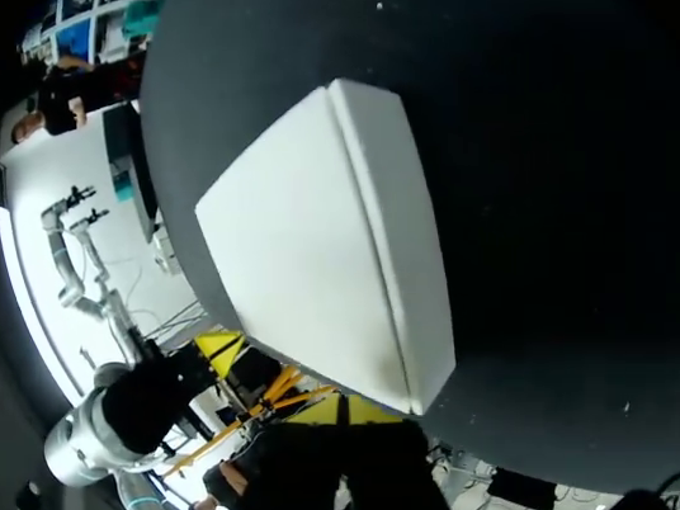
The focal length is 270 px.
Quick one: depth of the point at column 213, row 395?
2708 mm
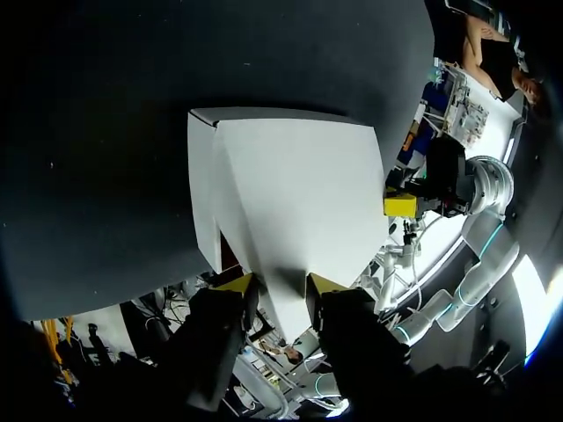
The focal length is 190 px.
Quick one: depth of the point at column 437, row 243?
3331 mm
